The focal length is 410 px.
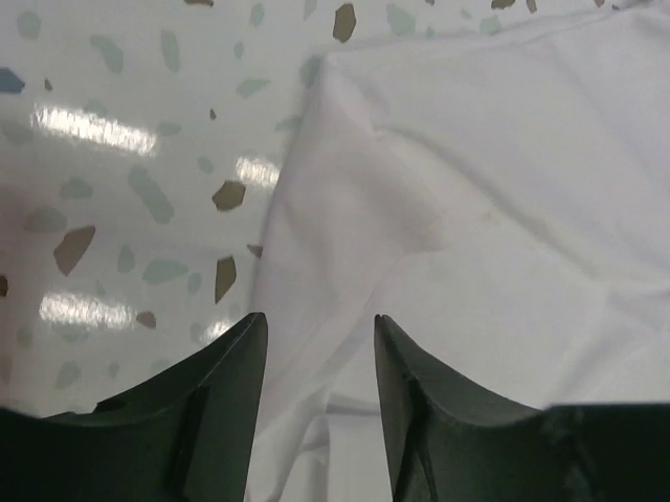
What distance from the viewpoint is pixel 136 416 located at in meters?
0.061

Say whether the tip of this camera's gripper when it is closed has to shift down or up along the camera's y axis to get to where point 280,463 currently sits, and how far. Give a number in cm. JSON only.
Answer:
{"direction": "down", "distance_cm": 10.7}

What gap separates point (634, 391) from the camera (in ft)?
1.127

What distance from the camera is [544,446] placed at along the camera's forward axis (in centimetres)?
3.4

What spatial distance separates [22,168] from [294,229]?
5.18 inches

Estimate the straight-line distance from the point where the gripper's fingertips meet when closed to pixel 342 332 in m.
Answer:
0.105

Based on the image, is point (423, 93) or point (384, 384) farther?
point (423, 93)

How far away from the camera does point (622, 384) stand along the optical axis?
33.7cm

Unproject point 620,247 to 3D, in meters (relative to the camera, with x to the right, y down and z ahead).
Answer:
(0.212, -0.005, 0.308)

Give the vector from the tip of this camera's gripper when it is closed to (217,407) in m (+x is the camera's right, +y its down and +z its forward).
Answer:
(-0.017, 0.007, -0.065)

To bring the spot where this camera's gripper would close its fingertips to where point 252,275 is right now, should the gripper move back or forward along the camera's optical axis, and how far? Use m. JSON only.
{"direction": "forward", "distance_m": 0.080}

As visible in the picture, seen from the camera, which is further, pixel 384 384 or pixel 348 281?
pixel 348 281

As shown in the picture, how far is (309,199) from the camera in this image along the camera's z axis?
9.04 inches

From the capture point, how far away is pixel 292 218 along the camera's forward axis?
0.229 m

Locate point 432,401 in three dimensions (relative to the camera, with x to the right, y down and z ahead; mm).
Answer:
(16, 26, 73)

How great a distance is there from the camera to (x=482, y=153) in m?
0.257

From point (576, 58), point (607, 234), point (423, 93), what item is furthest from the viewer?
point (607, 234)

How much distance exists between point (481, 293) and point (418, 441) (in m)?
0.225

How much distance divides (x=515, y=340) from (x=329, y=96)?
211mm

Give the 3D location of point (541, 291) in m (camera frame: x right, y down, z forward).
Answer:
(0.144, 0.027, 0.293)

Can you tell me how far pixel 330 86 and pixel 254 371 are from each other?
0.163 meters

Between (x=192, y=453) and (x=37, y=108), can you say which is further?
(x=37, y=108)

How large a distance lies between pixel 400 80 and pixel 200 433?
0.215m

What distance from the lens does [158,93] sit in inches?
7.79

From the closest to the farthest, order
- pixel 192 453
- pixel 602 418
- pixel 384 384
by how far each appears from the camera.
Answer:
1. pixel 602 418
2. pixel 192 453
3. pixel 384 384

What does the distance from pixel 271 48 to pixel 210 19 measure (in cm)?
3.2

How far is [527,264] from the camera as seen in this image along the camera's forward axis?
0.284 m
